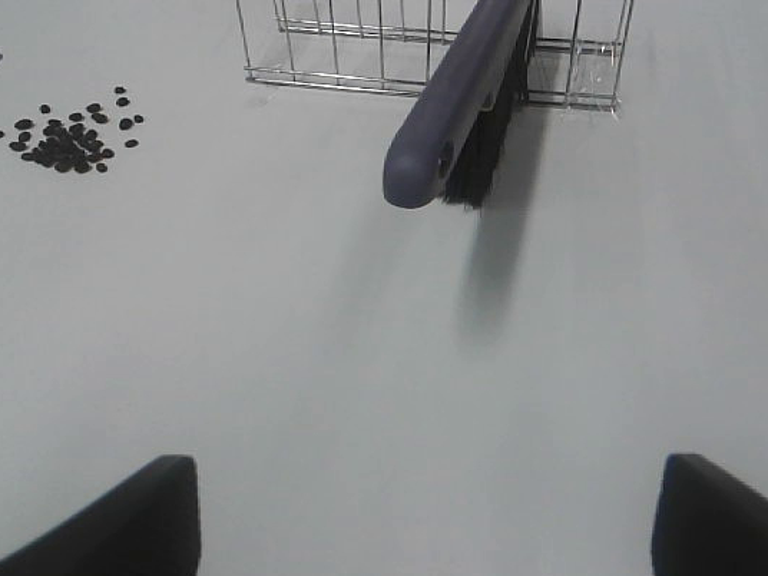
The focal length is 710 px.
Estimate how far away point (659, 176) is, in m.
0.52
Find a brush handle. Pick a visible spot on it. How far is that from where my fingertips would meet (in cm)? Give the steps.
Where the fingertips would meet: pixel (428, 505), depth ~ 12.0 cm
Brush handle: pixel (421, 156), depth ~ 32.7 cm
Ahead = object depth - fingertip depth = 32.7 - 12.0 = 20.7 cm
Right of the fingertips ~ -0.3 cm
Down from the fingertips ~ -10.5 cm
Straight-line distance = sqrt(ahead**2 + right**2 + down**2) = sqrt(20.7**2 + (-0.3)**2 + (-10.5)**2) = 23.2 cm
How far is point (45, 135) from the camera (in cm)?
54.5
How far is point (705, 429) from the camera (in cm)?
39.0
